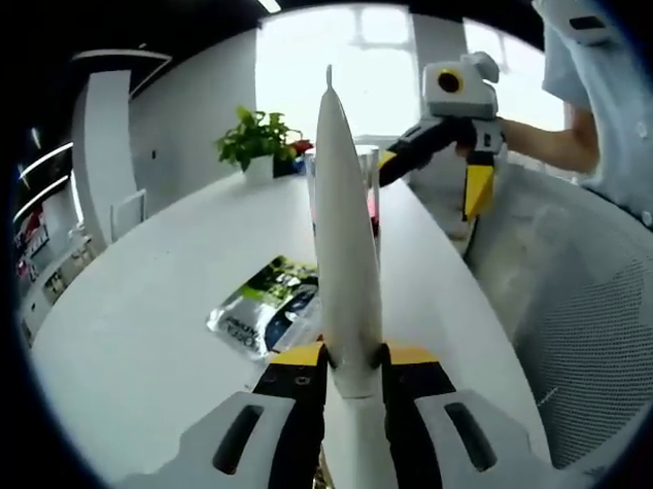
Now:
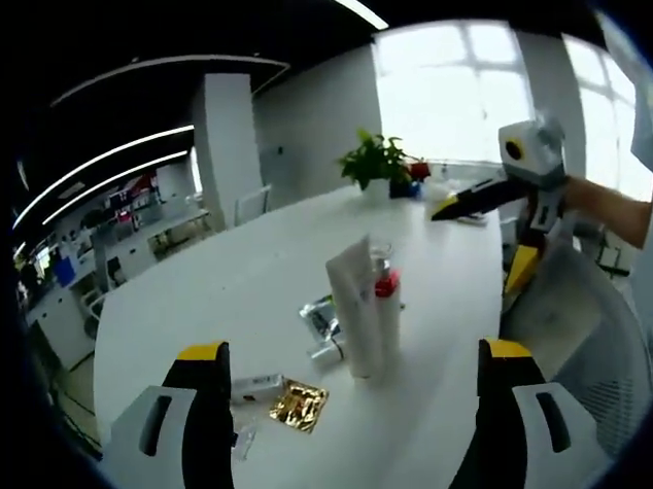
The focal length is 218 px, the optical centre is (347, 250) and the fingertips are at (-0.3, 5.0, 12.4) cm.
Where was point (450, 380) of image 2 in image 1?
[452, 324]
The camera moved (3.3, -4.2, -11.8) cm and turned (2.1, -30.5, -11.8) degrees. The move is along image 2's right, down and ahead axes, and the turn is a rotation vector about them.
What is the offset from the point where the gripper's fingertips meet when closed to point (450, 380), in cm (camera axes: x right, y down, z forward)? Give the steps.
In image 1: (452, 324)
Lens distortion: noticeable, but triangulation still works here
With the camera's turn undone = (452, 324) rotated by (-2.1, 30.5, 11.8) degrees = (639, 428)
Shift in x = 639 - 450 = 189 px
Pixels from centre = 639 - 347 = 292 px
Depth = (focal length · move right - pixels from centre · move ahead) / shift = (218 · 3.3 - 292 · (-11.8)) / 189 = (719.4 - (-3445.6)) / 189 = 4165 / 189 = 22.0 cm
Right of the camera ≈ 13.2 cm
Down from the camera ≈ 16.7 cm
From the fingertips = (right, down, depth) - fingertips = (13.2, 16.7, 22.0) - (-0.3, 5.0, 12.4) = (13.5, 11.7, 9.6) cm
Between the fingers? no
